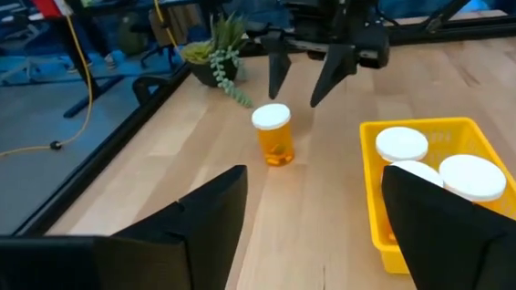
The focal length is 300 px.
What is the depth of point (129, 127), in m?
0.48
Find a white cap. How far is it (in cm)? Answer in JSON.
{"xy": [474, 179], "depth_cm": 23.2}
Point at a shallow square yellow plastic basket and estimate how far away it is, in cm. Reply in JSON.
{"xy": [453, 134], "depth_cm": 31.2}
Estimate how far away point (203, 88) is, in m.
0.59
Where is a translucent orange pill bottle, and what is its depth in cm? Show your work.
Pixel: (271, 116)
Endpoints: (270, 104), (275, 165)
Span in the image = √((275 − 270)² + (165 − 104)²) = 61 px
Real span ≈ 7.7 cm
Depth = focal length × real span ÷ span in the image = 300 × 7.7 ÷ 61 = 37.9 cm
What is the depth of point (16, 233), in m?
0.32
